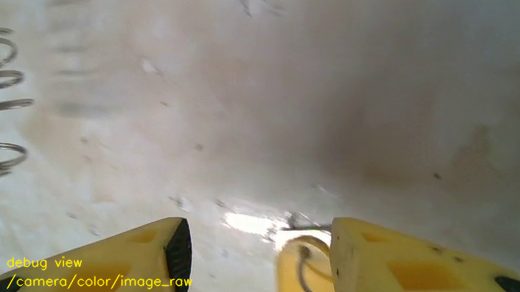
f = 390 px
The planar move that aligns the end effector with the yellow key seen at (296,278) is 0.01m right and 0.04m down.
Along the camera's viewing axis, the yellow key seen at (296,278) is 0.12m out.
